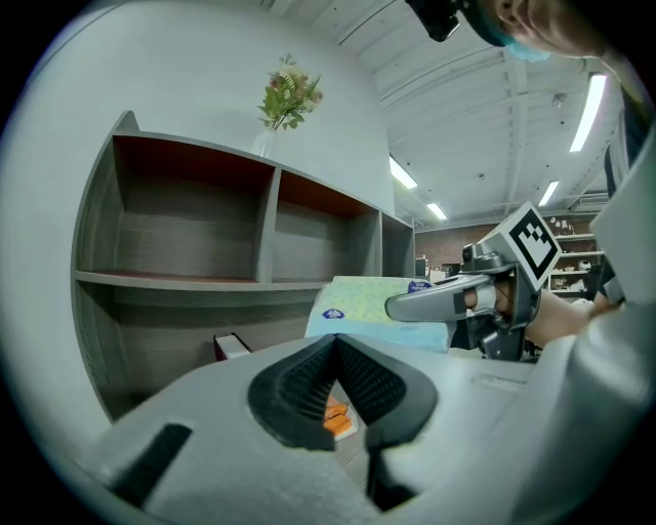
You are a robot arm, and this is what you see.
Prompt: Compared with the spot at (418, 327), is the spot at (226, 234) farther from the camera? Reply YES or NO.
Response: YES

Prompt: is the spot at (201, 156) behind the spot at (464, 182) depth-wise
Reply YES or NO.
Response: NO

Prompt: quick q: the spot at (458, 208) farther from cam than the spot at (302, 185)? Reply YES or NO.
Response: YES

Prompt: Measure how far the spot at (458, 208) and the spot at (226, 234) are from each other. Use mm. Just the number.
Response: 4575

